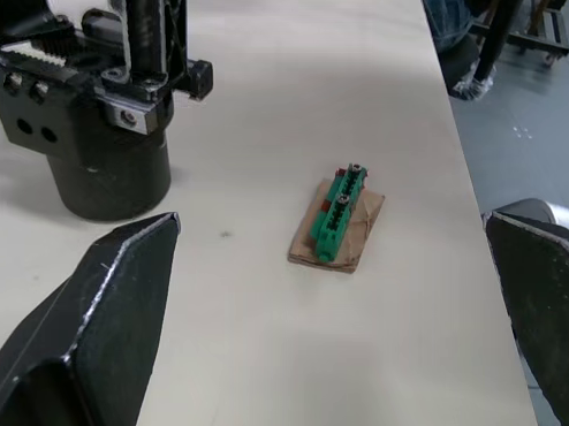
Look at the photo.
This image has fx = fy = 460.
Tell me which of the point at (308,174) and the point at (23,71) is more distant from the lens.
The point at (308,174)
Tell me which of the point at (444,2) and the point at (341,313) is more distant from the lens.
The point at (444,2)
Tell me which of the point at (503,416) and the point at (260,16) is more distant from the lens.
The point at (260,16)
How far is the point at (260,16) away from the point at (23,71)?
0.229 meters
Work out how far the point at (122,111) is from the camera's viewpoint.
0.150 meters
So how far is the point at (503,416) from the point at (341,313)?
0.064 meters
